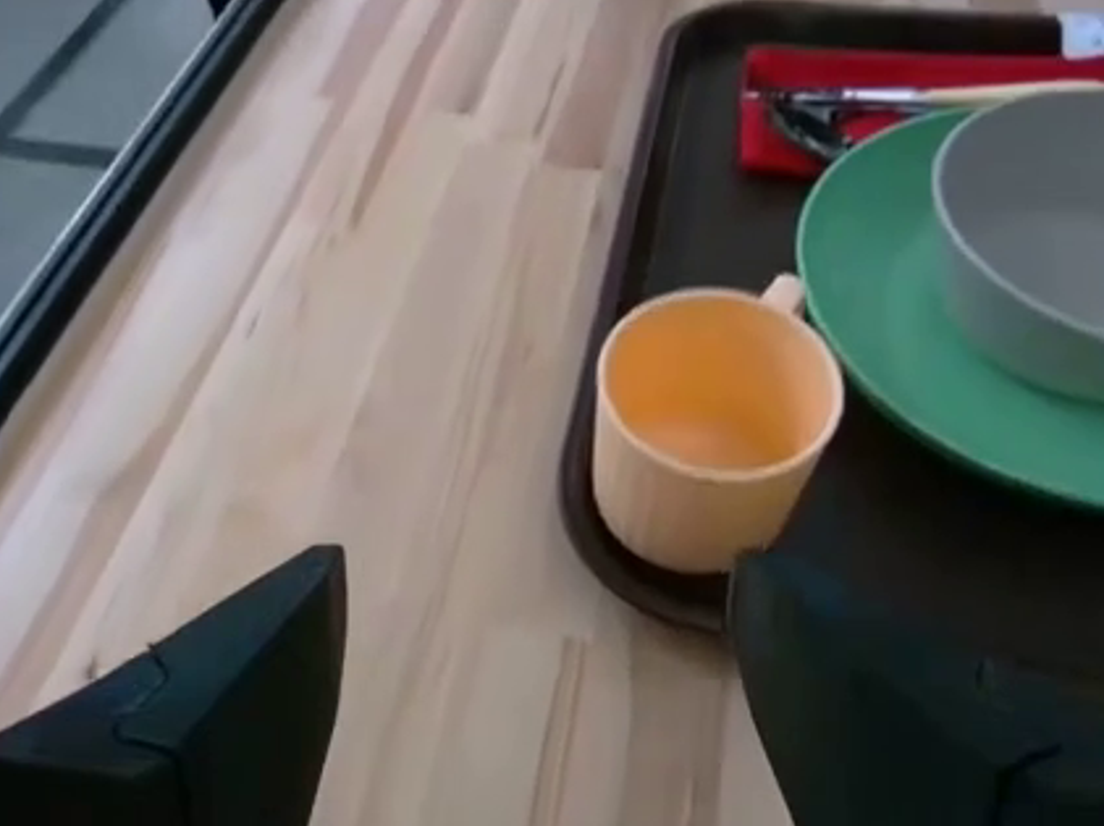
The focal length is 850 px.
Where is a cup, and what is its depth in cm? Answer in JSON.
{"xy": [717, 368], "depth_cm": 35.0}
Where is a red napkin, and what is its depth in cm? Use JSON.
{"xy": [774, 66], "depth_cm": 53.3}
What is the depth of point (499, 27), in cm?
60.7
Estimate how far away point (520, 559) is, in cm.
37.3
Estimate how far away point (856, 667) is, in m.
0.080
